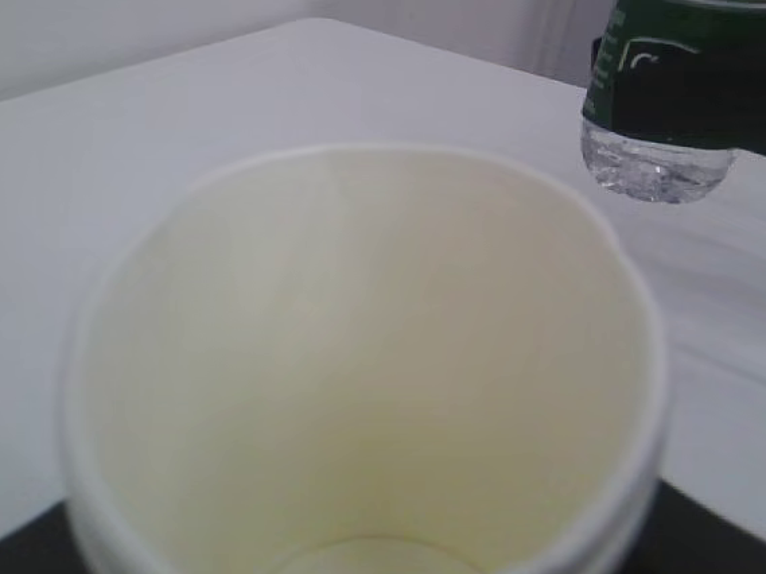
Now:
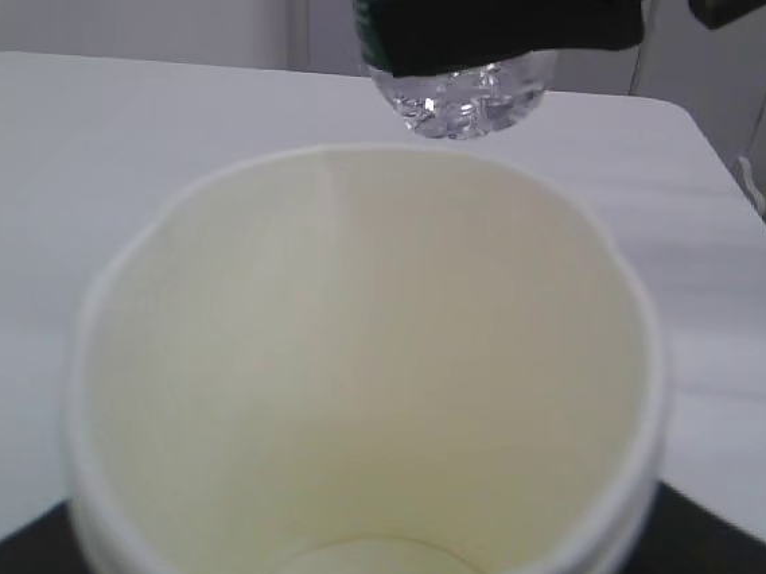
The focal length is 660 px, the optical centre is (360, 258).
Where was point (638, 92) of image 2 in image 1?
out of view
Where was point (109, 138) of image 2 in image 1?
[408, 101]
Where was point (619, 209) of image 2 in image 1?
out of view
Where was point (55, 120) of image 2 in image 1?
[369, 80]
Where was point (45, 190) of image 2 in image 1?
[362, 128]
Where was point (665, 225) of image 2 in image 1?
out of view
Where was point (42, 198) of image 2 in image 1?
[360, 133]
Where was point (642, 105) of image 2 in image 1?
out of view
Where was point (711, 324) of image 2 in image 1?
out of view
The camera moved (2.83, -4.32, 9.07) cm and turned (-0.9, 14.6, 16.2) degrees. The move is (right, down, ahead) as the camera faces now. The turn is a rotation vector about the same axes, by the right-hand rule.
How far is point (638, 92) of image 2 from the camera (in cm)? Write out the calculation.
Match in image 1: out of view, so can't triangulate
Depth ≈ 164.3 cm
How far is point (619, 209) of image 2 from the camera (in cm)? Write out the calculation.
Match in image 1: out of view, so can't triangulate
Depth ≈ 36.3 cm
